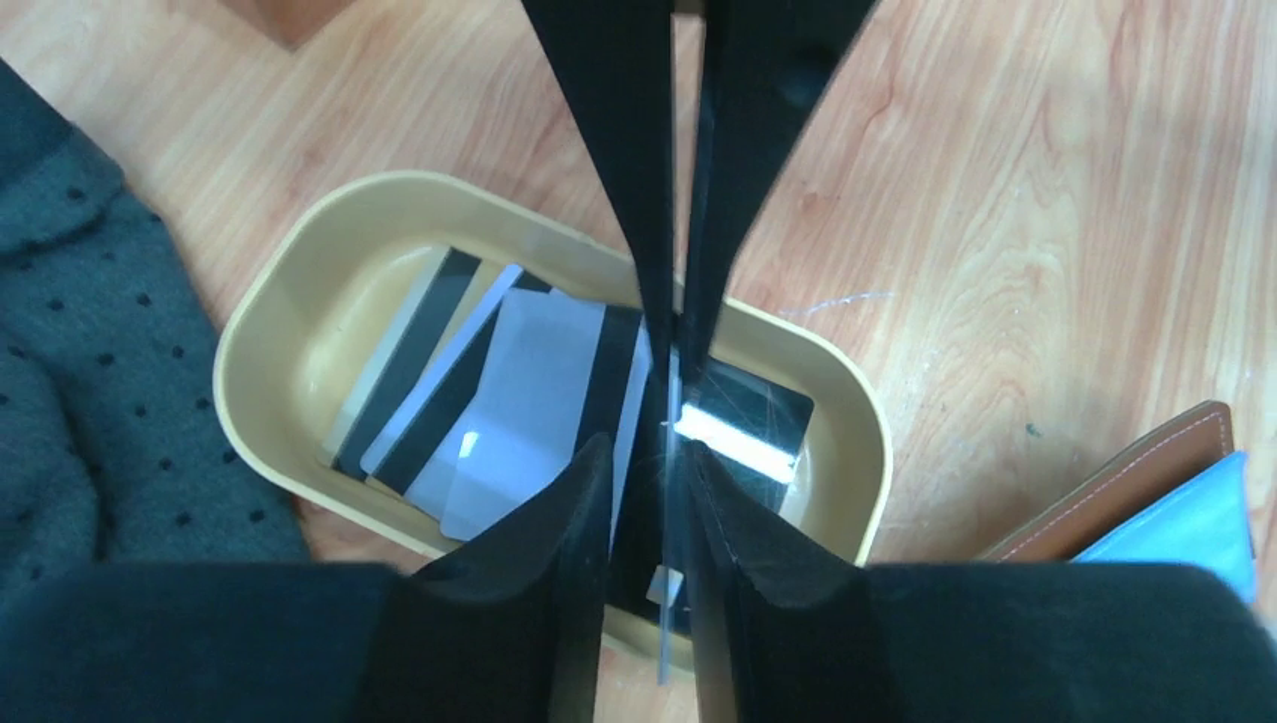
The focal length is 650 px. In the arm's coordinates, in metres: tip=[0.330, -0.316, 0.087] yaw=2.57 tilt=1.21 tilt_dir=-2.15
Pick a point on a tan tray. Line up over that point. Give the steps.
Tan tray: pixel (326, 294)
Where the gripper would land: (647, 489)
Offset right in the image ≈ -0.111 m
Offset up in the image ≈ 0.064 m
Image right, in the arm's axes = (cos(yaw), sin(yaw)) = (cos(2.57), sin(2.57)) = (-0.841, 0.541)
Image up, in the arm's axes = (-sin(yaw), cos(yaw)) = (-0.541, -0.841)
Move = offset right × image right + offset up × image up = -0.111 × (-0.841, 0.541) + 0.064 × (-0.541, -0.841) = (0.059, -0.114) m
Goal = tip + move = (0.330, -0.316) + (0.059, -0.114) = (0.389, -0.430) m
Length of the move = √(0.059² + (-0.114)²) = 0.128 m
Lined up before moving (within 0.02 m)? 0.128 ≥ 0.02, so no
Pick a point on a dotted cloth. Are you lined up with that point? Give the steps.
Dotted cloth: pixel (130, 485)
Where the gripper would land: (647, 489)
Offset right in the image ≈ -0.163 m
Offset up in the image ≈ -0.003 m
Image right, in the arm's axes = (cos(yaw), sin(yaw)) = (cos(2.57), sin(2.57)) = (-0.841, 0.541)
Image up, in the arm's axes = (-sin(yaw), cos(yaw)) = (-0.541, -0.841)
Move = offset right × image right + offset up × image up = -0.163 × (-0.841, 0.541) + (-0.003) × (-0.541, -0.841) = (0.139, -0.086) m
Goal = tip + move = (0.330, -0.316) + (0.139, -0.086) = (0.469, -0.402) m
Length of the move = √(0.139² + (-0.086)²) = 0.163 m
Lined up (within 0.02 m)? 0.163 ≥ 0.02, so no
